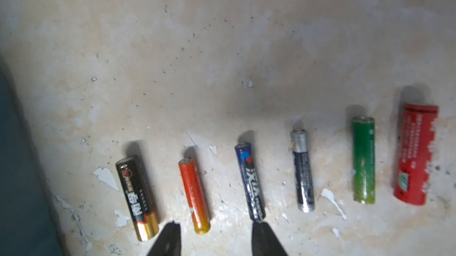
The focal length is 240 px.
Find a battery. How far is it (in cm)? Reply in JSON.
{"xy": [188, 163], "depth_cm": 14.1}
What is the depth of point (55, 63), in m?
0.159
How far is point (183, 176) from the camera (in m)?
0.141
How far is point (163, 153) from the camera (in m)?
0.153
